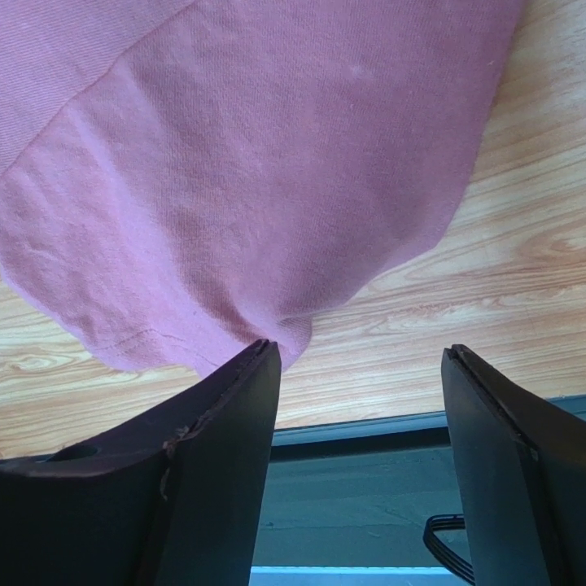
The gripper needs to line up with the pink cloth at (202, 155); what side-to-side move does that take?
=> Around 5.1cm to the left.
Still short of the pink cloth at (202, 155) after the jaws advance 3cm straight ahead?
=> Yep.
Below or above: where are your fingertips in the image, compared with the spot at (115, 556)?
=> The fingertips appear above the spot at (115, 556) in the image.
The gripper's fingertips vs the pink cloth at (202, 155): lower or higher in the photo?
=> The gripper's fingertips are lower in the photo.
